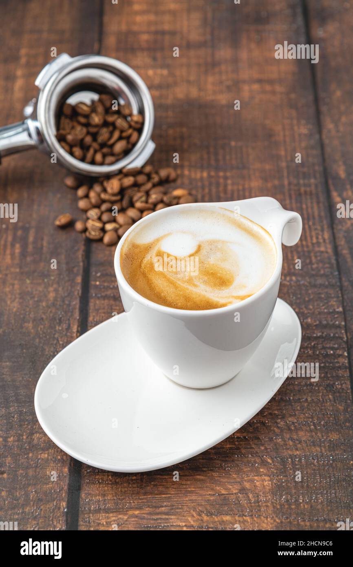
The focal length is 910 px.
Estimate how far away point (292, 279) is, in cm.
60.7
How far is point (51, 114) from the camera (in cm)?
66.3
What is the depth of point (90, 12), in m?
0.830
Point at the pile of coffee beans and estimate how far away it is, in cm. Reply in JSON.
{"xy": [122, 201], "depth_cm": 66.3}
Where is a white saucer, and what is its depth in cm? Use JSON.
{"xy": [150, 404], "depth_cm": 51.0}
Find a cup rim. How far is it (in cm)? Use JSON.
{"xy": [191, 312], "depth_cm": 46.0}
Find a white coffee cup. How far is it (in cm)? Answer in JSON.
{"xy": [217, 328], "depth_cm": 46.8}
